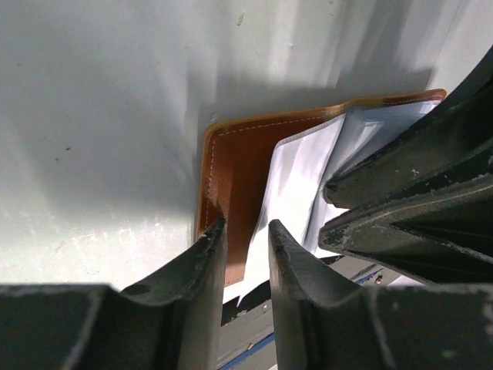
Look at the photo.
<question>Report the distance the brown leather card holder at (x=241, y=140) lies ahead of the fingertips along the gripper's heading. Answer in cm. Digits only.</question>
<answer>1.8</answer>
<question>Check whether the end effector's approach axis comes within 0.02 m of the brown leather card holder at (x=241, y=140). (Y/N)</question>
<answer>N</answer>
